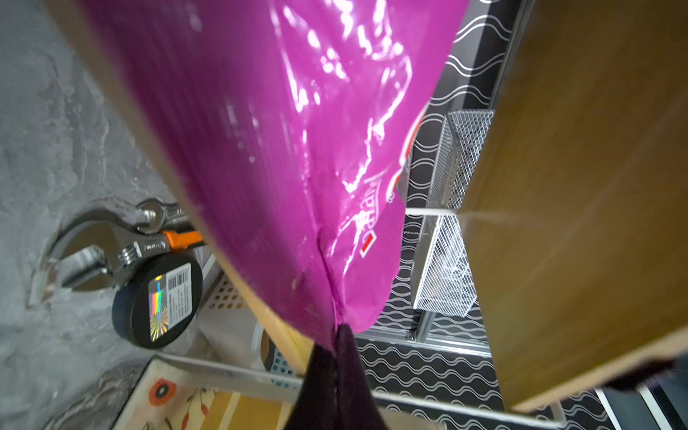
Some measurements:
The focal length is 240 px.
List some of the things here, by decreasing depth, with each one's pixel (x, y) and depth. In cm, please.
- white wire mesh basket: [442, 282], 44.6 cm
- white perforated basket: [225, 320], 27.7 cm
- black tape roll: [162, 296], 22.7 cm

